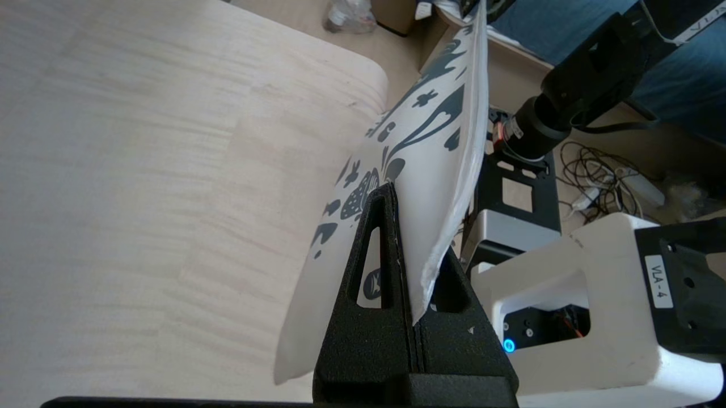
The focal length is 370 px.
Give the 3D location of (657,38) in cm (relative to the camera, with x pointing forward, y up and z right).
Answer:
(39.0, 18.2, 31.3)

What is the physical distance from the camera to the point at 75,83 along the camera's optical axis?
0.268 meters

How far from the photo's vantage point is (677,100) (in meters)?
1.312

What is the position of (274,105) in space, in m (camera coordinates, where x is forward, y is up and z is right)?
(0.318, 0.089, -0.076)

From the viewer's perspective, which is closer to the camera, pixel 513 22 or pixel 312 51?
pixel 312 51

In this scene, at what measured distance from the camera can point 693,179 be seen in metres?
1.713

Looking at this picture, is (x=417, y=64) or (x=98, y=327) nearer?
(x=98, y=327)

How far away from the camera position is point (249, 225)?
265 millimetres

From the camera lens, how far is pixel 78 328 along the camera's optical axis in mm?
205

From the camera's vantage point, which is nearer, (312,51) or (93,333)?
(93,333)

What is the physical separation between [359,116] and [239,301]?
197mm

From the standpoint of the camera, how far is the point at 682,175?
173.4 centimetres

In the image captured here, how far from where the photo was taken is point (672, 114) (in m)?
1.363

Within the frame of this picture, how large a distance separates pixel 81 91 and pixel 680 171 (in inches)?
88.76

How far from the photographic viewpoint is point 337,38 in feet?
4.848

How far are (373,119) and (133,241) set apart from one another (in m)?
0.221

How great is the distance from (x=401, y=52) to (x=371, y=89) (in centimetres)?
133.4

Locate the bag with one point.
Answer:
(430, 130)
